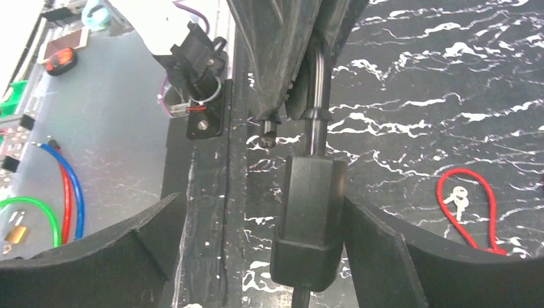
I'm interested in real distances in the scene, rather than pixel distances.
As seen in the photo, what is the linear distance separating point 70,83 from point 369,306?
847 mm

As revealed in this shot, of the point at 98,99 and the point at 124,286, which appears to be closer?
the point at 124,286

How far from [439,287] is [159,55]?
480 millimetres

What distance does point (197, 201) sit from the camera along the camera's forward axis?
49.3 centimetres

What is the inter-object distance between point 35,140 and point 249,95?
20.15 inches

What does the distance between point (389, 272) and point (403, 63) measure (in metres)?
0.49

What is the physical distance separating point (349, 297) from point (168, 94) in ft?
1.62

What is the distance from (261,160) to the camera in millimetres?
495

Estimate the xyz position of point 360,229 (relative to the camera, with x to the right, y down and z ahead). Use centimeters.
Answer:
(3.4, 2.9, 11.4)

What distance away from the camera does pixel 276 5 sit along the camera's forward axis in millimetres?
121

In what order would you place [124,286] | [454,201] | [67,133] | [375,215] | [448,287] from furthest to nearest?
[67,133] → [454,201] → [375,215] → [124,286] → [448,287]

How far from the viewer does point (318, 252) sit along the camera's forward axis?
10.4 centimetres

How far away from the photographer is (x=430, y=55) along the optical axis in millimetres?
495

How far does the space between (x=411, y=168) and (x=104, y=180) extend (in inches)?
20.99

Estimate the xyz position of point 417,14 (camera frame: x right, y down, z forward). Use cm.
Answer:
(25.6, -24.7, 53.9)

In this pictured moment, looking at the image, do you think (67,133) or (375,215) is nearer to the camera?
(375,215)

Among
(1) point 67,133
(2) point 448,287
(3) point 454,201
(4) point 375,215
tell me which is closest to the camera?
(2) point 448,287

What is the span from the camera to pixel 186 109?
0.58 metres

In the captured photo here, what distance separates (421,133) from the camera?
443 mm

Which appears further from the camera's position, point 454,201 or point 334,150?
point 334,150

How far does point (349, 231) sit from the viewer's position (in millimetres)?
127

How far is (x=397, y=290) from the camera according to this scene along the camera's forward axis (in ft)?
0.27

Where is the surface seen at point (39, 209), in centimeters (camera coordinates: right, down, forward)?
(-45.8, 10.9, 57.6)
